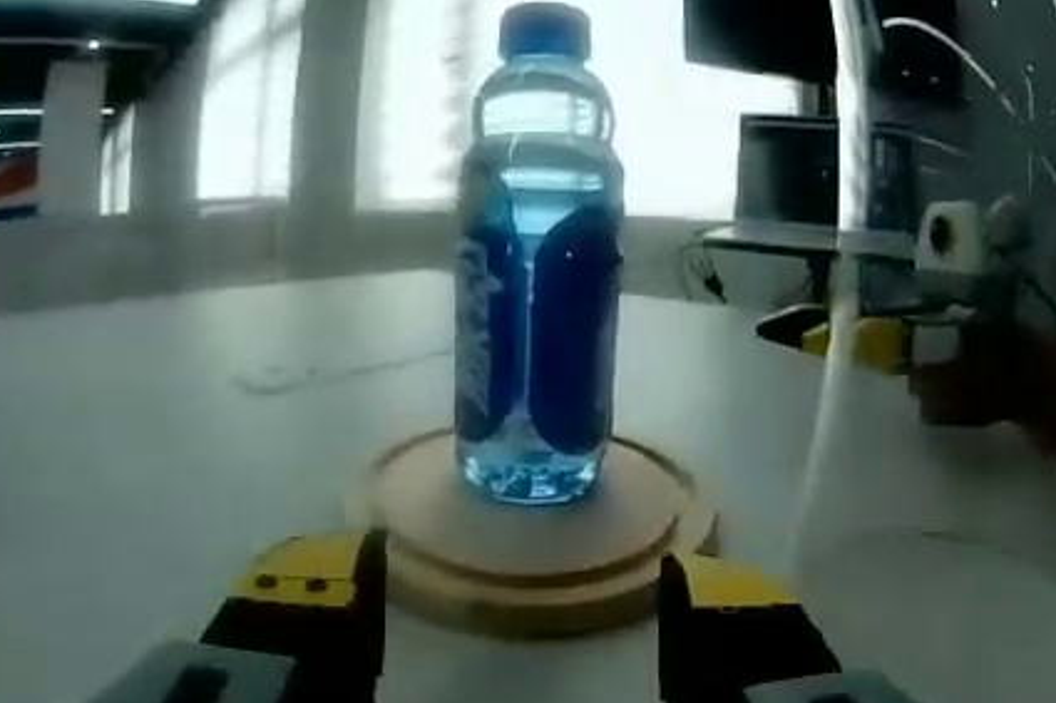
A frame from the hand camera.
- the blue Mizone bottle near (542, 175) width, estimated: 0.064 m.
- the blue Mizone bottle near (542, 175) distance from lens: 0.188 m.
